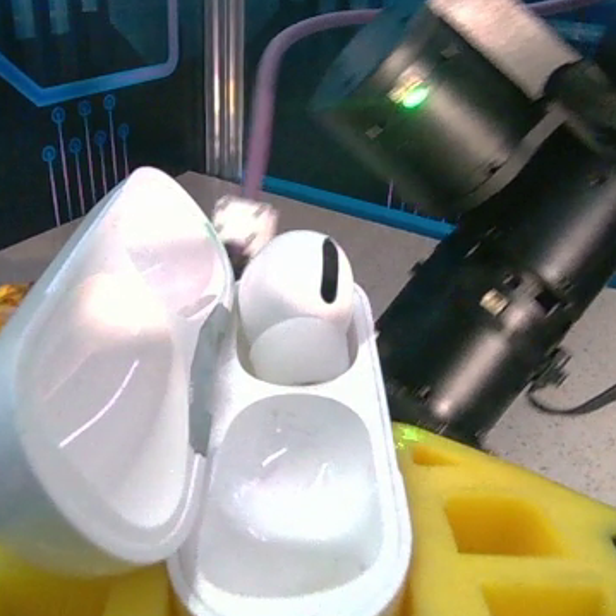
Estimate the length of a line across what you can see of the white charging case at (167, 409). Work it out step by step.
Actual span: about 4.0 cm
Edge pixels: (12, 318), (408, 551)
Span in the image = sqrt((408 - 12)^2 + (551 - 318)^2) = 459 px
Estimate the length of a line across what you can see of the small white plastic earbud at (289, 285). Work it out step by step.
Actual span: about 1.5 cm
Edge pixels: (238, 292), (352, 277)
Span in the image = sqrt((352 - 238)^2 + (292 - 277)^2) = 115 px
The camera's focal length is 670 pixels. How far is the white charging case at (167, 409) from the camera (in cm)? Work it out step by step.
Depth = focal length * actual span / span in the image = 670 * 4.0 / 459 = 5.8 cm
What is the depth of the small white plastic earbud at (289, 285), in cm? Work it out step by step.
Depth = focal length * actual span / span in the image = 670 * 1.5 / 115 = 8.7 cm
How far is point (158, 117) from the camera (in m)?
0.86
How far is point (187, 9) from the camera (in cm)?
85.0
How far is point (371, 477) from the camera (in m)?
0.07
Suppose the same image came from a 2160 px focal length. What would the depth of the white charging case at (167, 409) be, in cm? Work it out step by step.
Depth = focal length * actual span / span in the image = 2160 * 4.0 / 459 = 18.8 cm
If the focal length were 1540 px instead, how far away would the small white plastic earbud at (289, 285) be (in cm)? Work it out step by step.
Depth = focal length * actual span / span in the image = 1540 * 1.5 / 115 = 20.1 cm
